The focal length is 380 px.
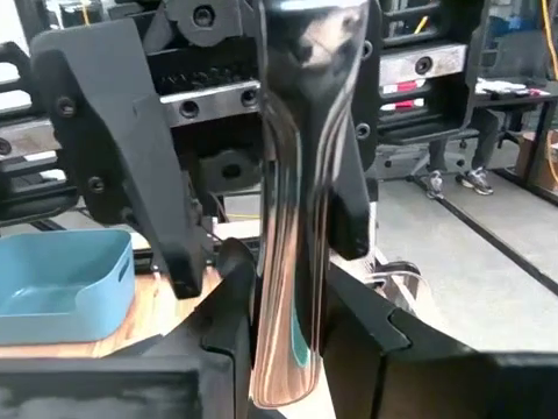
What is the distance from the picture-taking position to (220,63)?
4.78 inches

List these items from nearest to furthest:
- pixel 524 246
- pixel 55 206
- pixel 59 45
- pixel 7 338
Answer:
pixel 59 45 < pixel 55 206 < pixel 7 338 < pixel 524 246

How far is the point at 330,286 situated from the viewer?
8.7 cm

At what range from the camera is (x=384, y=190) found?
3408 millimetres

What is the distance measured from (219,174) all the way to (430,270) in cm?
234.4

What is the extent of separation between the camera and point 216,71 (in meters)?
0.12

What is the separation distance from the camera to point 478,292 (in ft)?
6.79

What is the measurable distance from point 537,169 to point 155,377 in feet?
13.01

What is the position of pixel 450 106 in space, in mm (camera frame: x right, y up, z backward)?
(66, 40, -149)

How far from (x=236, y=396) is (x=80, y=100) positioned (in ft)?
0.27

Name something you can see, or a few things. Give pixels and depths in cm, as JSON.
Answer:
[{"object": "silvery metal utensil", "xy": [308, 175], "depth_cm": 7.3}, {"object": "shiny handle", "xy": [285, 338], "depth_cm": 8.6}]

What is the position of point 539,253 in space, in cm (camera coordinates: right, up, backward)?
(159.5, -26.7, -240.7)

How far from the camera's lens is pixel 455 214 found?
293.9cm

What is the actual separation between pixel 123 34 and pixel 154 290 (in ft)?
2.27

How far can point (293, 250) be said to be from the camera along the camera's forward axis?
7.8cm

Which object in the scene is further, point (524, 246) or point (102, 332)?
point (524, 246)

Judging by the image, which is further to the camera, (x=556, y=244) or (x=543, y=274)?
(x=556, y=244)

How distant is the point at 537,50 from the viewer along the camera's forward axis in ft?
11.39
